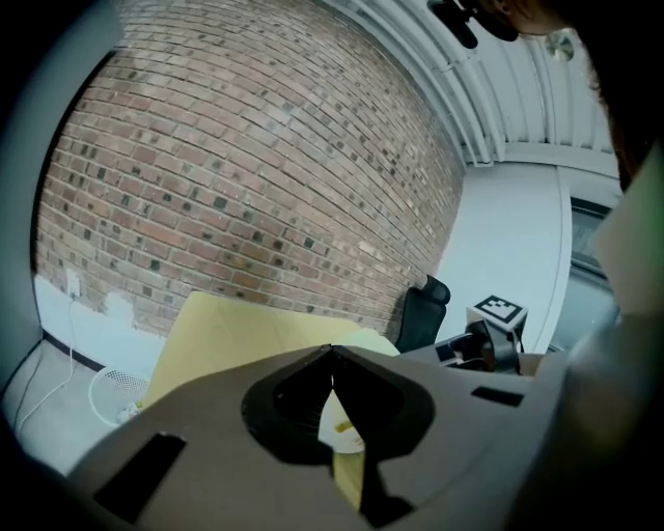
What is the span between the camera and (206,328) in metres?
0.259

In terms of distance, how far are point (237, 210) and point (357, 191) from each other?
1.842 ft

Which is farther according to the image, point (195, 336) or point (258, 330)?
point (258, 330)

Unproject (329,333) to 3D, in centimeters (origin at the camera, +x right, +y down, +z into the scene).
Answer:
(-0.6, 22.1, 49.0)

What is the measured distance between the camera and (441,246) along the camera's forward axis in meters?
1.346

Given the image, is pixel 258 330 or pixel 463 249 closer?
pixel 258 330

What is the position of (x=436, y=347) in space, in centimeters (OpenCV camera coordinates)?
(12.0, 9.4, 14.8)

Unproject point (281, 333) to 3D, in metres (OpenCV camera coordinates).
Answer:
(-0.128, 0.174, 0.377)

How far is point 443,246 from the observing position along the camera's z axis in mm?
1368

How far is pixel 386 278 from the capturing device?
1.029m

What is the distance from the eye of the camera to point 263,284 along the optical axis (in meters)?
0.641

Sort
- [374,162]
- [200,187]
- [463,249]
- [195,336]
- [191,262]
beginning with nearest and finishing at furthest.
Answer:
[195,336]
[200,187]
[191,262]
[374,162]
[463,249]

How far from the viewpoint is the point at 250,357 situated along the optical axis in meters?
0.250

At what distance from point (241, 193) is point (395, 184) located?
2.776ft

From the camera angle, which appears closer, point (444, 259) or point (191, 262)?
point (191, 262)

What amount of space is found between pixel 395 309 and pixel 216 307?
1209mm

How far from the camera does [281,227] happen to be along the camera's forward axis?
0.618 m

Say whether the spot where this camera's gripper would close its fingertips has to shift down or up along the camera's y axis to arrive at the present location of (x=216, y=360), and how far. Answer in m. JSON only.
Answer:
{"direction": "down", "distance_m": 0.103}

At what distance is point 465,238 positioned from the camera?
1283mm

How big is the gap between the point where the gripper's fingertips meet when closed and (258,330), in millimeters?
314

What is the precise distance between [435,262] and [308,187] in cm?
135.8

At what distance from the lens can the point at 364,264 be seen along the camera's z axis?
89.5 centimetres

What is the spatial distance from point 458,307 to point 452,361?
147.3 cm

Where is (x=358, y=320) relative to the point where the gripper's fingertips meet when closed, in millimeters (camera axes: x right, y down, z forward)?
(173, 313, 896)

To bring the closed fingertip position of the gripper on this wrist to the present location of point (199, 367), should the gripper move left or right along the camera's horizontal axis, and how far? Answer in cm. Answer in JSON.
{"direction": "left", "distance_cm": 20.8}

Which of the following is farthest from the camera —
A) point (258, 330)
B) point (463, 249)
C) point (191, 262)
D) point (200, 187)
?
point (463, 249)

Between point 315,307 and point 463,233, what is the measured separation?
160.7 cm
